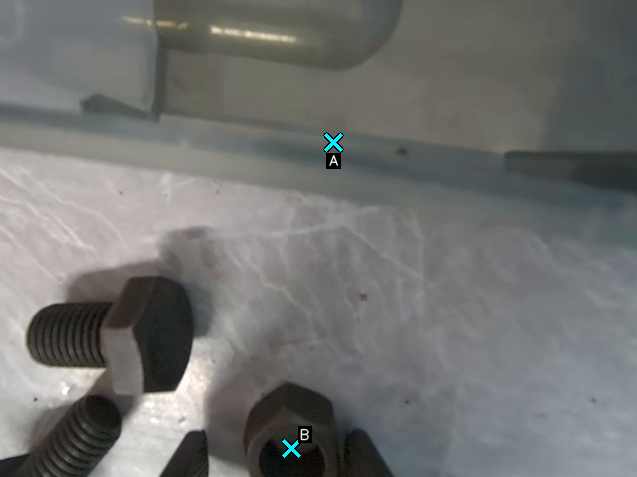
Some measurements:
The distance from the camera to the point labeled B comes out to 9.2 cm.
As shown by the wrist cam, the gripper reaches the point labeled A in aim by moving up.
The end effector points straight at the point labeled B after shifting 0.5 cm to the right and 0.3 cm up.
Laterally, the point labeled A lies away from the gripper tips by 1.4 cm to the right.
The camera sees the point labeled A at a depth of 8.4 cm.
